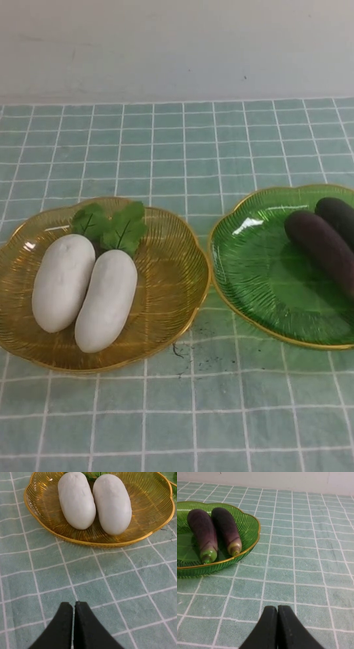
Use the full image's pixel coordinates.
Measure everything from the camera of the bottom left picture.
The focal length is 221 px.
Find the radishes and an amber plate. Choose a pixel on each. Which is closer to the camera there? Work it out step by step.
Radishes: pixel (77, 501), depth ≈ 33.4 cm
Amber plate: pixel (157, 513), depth ≈ 37.3 cm
Comparison: 33.4 < 37.3
Closer to the camera: radishes
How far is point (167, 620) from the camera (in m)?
0.276
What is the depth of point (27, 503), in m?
0.349
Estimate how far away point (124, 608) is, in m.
0.284
